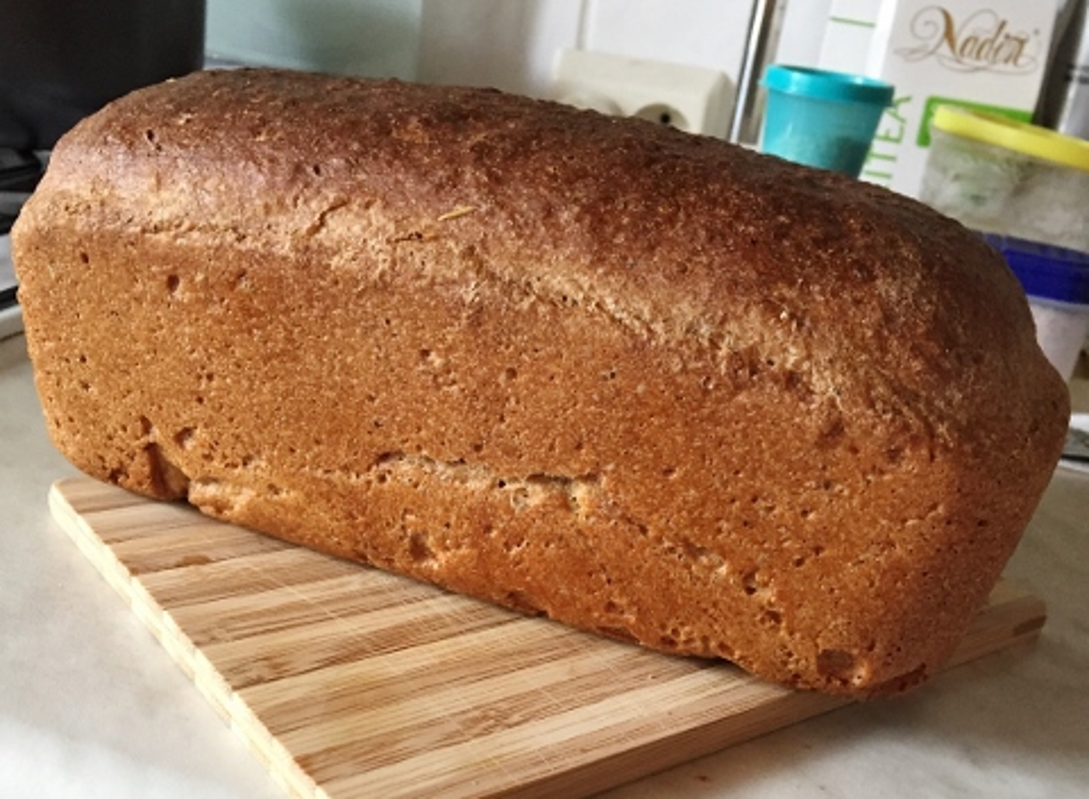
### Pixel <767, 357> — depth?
Maybe 73.0 cm.

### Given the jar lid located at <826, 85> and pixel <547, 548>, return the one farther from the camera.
The jar lid located at <826, 85> is further.

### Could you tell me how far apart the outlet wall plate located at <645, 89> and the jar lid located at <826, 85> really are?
Close to 18.6 cm.

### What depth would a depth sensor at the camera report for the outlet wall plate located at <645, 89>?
Depth: 122.3 cm.

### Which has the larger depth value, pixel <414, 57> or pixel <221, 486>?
Pixel <414, 57>, by depth.

